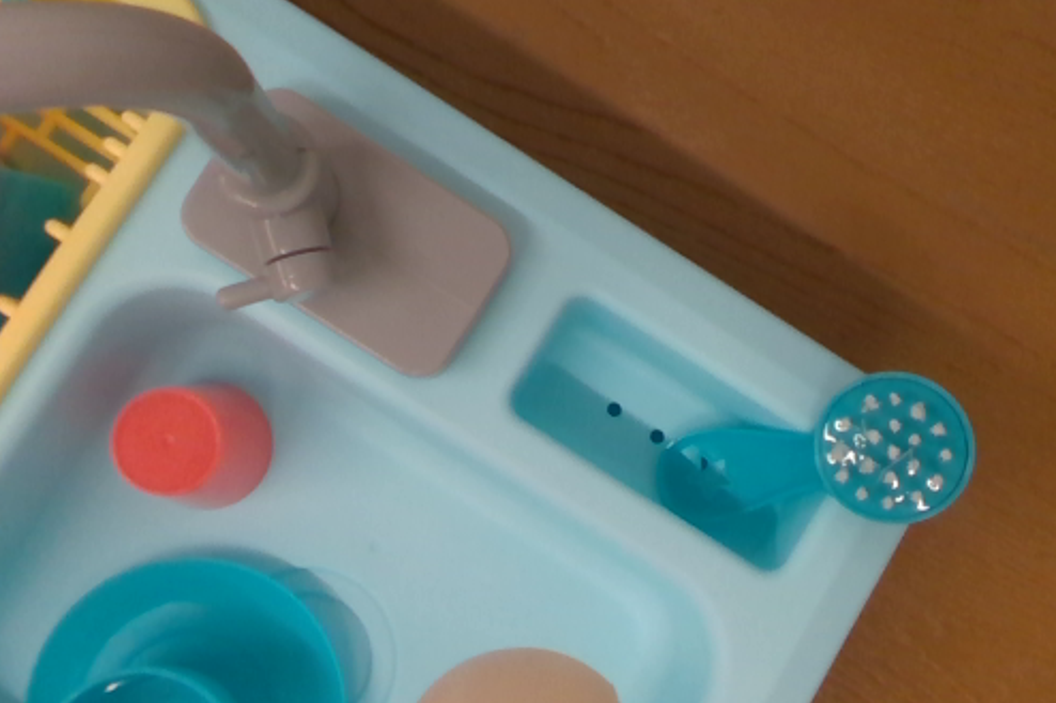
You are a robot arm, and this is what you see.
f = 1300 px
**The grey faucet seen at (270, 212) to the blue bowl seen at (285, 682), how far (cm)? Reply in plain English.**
Straight-line distance, the grey faucet seen at (270, 212) to the blue bowl seen at (285, 682): 16.6 cm.

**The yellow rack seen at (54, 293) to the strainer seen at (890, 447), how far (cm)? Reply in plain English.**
Straight-line distance, the yellow rack seen at (54, 293) to the strainer seen at (890, 447): 23.0 cm.

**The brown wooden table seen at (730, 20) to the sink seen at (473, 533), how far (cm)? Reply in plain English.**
Straight-line distance, the brown wooden table seen at (730, 20) to the sink seen at (473, 533): 21.1 cm.

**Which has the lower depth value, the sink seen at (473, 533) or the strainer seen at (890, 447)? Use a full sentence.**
Comparing the sink seen at (473, 533) with the strainer seen at (890, 447), the nearer to the camera is the strainer.

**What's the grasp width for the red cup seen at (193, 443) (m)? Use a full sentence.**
The red cup seen at (193, 443) is approximately 0.034 m in width.

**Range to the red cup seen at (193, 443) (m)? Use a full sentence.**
The z-distance from the camera to the red cup seen at (193, 443) is 0.372 m.

